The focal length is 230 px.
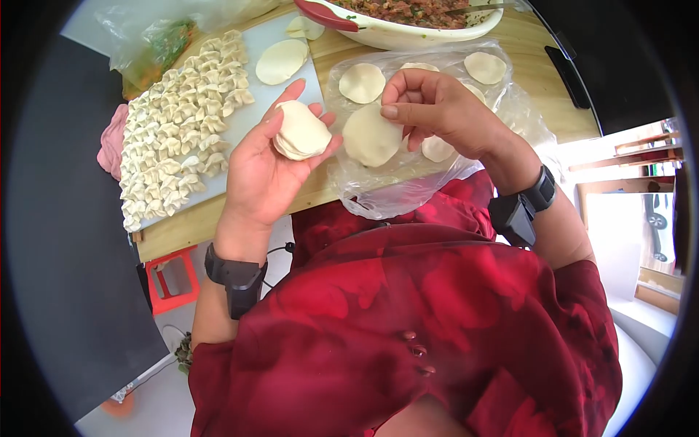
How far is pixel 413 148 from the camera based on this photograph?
8.78 inches

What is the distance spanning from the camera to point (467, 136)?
0.16 metres

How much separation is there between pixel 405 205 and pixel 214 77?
0.35 m

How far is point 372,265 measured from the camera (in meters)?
0.18

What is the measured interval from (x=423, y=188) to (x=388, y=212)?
6.8 cm

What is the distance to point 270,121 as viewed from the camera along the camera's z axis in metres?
0.18

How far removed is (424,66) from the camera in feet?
0.86

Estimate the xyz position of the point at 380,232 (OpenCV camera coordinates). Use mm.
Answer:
(37, 17, 259)

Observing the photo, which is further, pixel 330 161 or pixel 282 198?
pixel 330 161

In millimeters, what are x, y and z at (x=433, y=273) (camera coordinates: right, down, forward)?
(66, 43, 163)

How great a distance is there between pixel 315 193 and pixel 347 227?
8.5 cm

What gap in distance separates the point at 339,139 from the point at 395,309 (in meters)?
0.19

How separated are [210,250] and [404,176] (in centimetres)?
24.4

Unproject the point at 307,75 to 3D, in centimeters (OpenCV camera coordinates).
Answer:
(-5.9, -20.7, 27.4)

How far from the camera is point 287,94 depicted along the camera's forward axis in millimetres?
218

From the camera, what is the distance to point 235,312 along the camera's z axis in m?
0.20

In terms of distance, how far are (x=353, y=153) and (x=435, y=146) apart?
116 millimetres

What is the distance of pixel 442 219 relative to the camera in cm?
34.9

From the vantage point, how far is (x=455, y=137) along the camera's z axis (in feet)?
0.55
